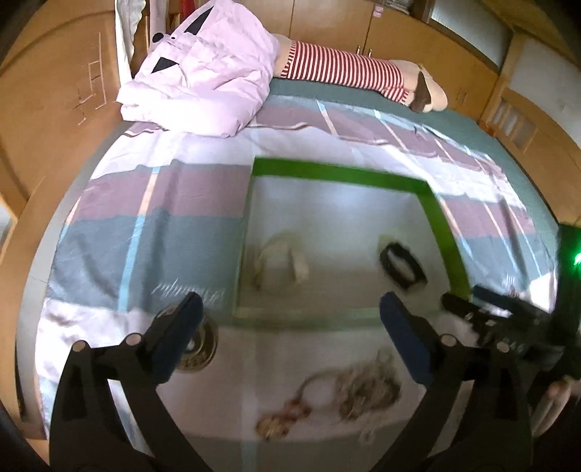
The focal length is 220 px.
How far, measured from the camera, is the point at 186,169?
1.195 ft

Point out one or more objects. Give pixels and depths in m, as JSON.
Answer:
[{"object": "crumpled pale pink quilt", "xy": [203, 76], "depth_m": 0.397}]

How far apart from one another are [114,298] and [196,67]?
1.604ft

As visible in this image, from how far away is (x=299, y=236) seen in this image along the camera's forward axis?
0.307m

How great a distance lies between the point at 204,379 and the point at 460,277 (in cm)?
33.1

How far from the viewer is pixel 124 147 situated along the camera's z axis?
393mm

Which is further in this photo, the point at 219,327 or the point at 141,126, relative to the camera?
the point at 141,126

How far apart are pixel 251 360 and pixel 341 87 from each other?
936 millimetres

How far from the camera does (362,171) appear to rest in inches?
12.05

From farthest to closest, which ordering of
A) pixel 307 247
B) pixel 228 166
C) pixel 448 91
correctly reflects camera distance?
1. pixel 448 91
2. pixel 228 166
3. pixel 307 247

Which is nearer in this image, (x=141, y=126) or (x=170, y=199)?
(x=170, y=199)

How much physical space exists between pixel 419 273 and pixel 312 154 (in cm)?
29.9

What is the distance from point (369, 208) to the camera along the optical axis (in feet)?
1.160

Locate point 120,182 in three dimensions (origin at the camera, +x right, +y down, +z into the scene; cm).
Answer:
(-32.9, -9.3, 33.1)

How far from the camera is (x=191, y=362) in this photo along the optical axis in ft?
0.636

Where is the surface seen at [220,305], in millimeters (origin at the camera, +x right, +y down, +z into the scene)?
(-81, 86, 239)

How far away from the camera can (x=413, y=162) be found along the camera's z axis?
0.474 metres

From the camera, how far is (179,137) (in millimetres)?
424
